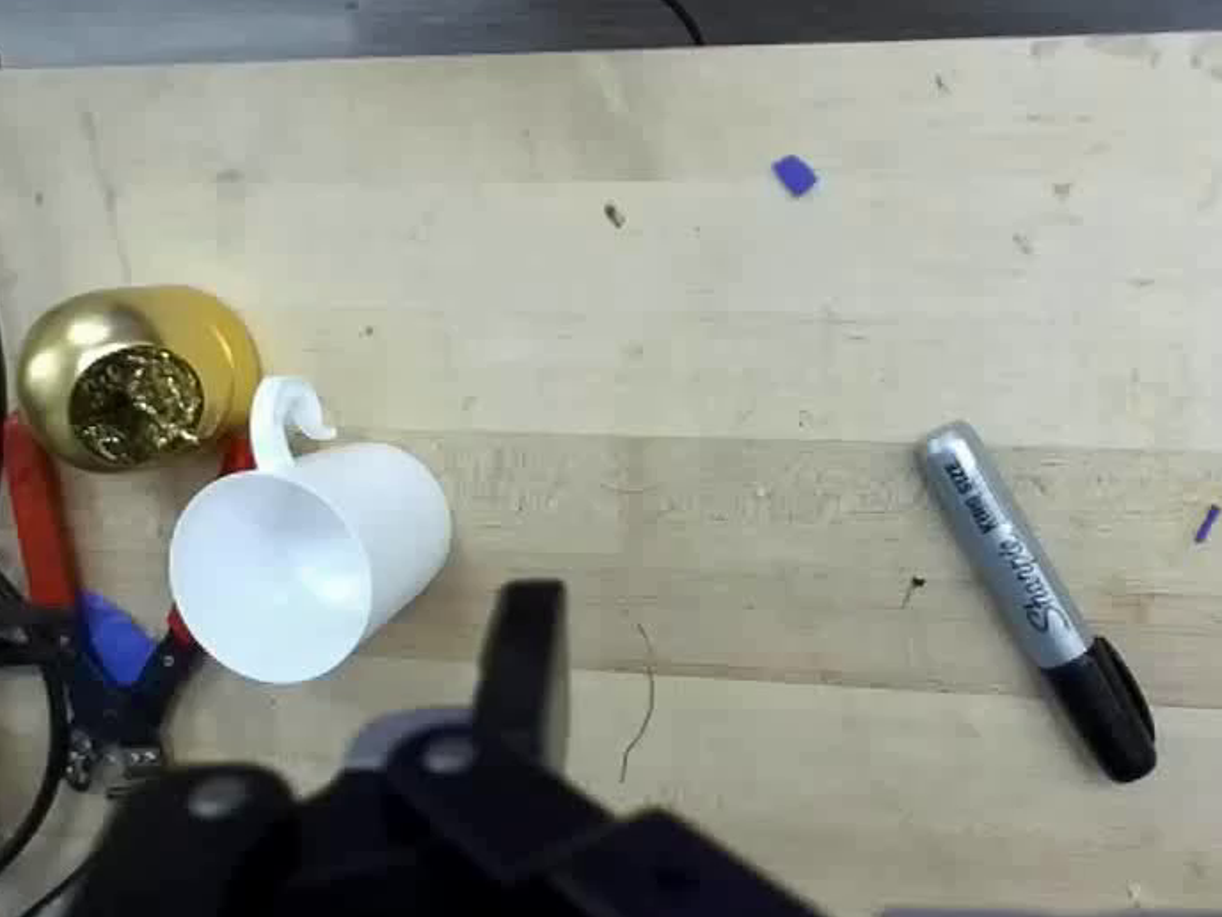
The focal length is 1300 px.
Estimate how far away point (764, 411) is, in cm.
46.9
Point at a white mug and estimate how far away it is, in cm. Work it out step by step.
Location: (311, 537)
Edges: (221, 664), (373, 442)
Size in pixels = sqrt((373 - 221)^2 + (664 - 442)^2) = 269 px
Physical size: about 9.5 cm
Depth = focal length * physical size / size in pixels = 1300 * 9.5 / 269 = 45.9 cm
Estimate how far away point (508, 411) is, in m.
0.489
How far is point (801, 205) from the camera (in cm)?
45.2
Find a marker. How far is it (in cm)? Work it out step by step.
Location: (1077, 661)
Edges: (931, 435), (1146, 772)
Size in pixels = sqrt((1146 - 931)^2 + (772 - 435)^2) = 400 px
Physical size: about 13.9 cm
Depth = focal length * physical size / size in pixels = 1300 * 13.9 / 400 = 45.2 cm
